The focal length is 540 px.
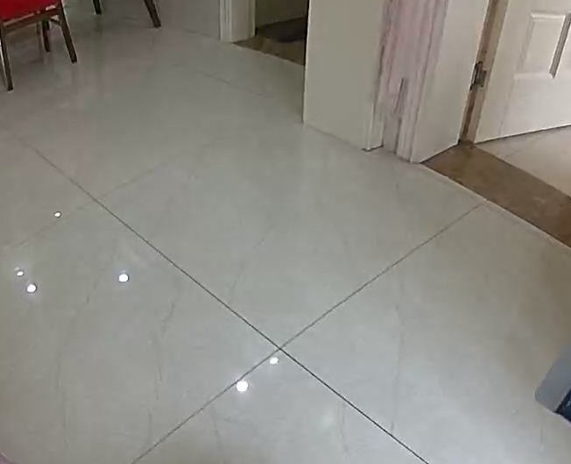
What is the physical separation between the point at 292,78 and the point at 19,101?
118.7 cm

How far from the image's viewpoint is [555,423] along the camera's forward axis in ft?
2.89

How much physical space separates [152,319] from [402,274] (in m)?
0.56

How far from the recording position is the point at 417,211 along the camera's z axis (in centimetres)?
139.8

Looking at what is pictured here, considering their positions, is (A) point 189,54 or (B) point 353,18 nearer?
(B) point 353,18

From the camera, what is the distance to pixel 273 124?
1.78 m

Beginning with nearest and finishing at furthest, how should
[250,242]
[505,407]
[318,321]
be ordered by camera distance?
[505,407] → [318,321] → [250,242]

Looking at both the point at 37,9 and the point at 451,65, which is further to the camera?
the point at 37,9

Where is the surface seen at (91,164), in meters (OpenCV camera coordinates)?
(-0.612, -0.240, 1.635)

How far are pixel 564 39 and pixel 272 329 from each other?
140.8cm

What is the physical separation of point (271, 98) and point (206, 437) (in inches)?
53.63

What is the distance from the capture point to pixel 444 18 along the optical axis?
1.31 metres

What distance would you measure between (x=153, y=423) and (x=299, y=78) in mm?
1563

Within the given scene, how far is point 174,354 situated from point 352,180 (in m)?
0.73

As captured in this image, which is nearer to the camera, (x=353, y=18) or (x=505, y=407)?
(x=505, y=407)

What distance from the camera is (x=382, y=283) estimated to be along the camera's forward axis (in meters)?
1.18

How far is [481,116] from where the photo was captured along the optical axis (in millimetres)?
1639

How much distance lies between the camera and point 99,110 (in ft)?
6.44

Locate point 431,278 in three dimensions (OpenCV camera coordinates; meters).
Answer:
(0.330, 0.101, 1.195)

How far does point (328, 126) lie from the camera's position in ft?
5.60

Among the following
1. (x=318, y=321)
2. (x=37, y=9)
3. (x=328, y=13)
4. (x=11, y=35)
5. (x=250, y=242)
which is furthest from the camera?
(x=11, y=35)

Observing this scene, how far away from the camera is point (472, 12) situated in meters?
1.37

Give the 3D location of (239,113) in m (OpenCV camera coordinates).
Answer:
(-0.166, -0.418, 1.859)
